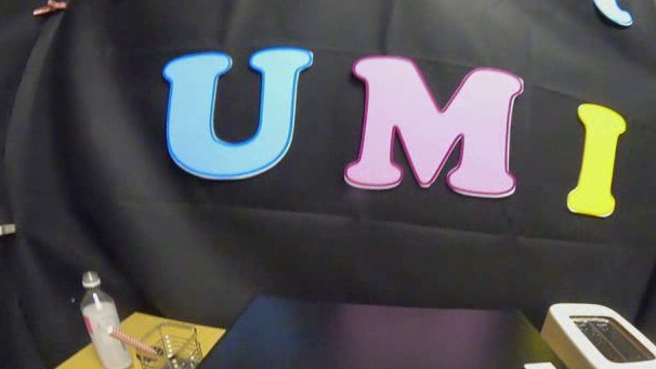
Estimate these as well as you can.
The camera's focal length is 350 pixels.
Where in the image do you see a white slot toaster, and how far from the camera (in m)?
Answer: 611,357, 0.252 m
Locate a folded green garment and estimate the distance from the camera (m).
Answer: I can't spot any folded green garment.
